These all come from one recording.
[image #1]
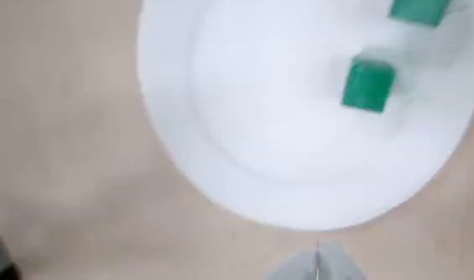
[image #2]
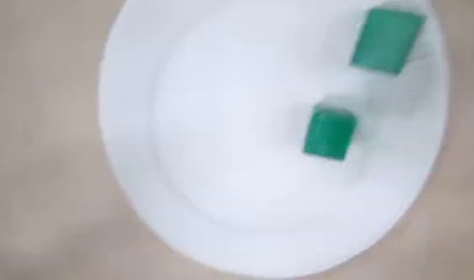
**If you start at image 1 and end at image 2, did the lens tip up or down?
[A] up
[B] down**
[A]

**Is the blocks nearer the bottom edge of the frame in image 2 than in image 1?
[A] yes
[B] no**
[A]

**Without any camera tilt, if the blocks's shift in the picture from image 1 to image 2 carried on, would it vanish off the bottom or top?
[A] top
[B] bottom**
[B]

